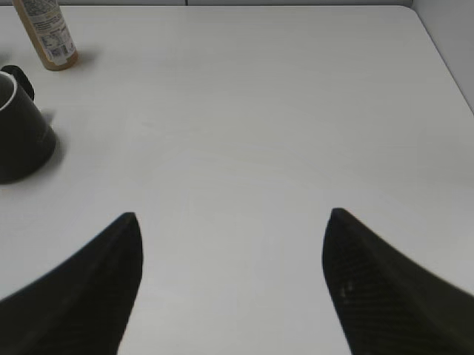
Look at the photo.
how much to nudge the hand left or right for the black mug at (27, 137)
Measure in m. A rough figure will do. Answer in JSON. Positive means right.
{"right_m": -0.21}
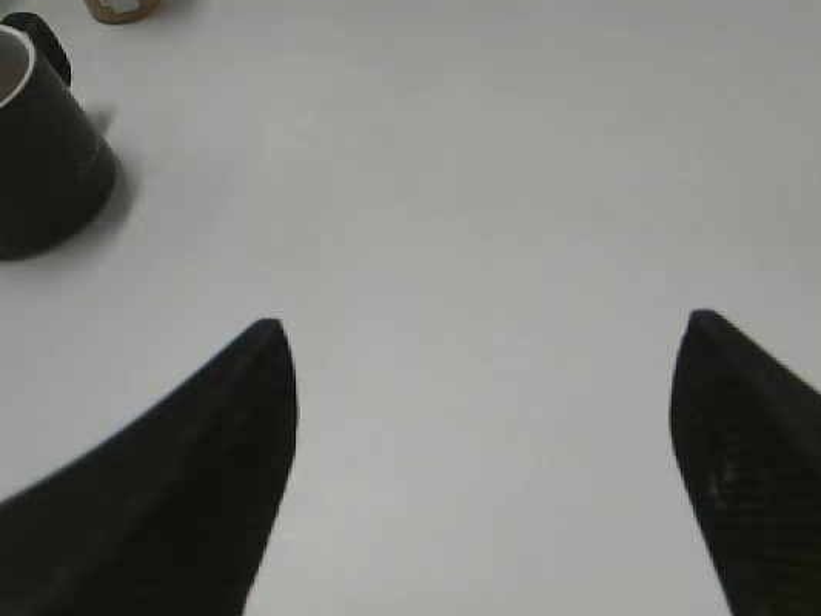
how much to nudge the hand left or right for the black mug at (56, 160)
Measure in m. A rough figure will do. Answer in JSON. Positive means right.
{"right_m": -0.21}
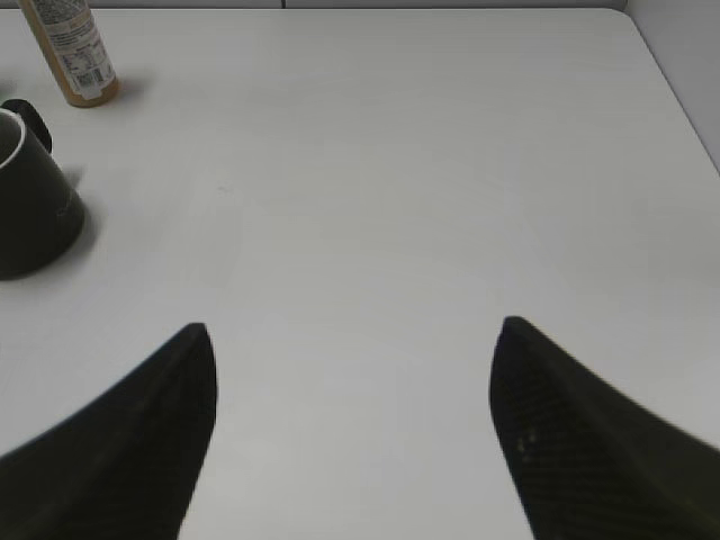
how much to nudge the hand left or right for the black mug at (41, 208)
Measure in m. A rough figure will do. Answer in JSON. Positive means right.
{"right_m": -0.21}
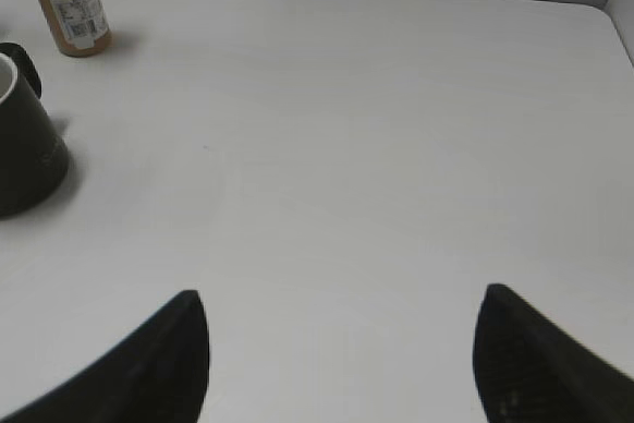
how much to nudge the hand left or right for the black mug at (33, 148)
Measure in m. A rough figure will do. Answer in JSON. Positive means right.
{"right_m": -0.21}
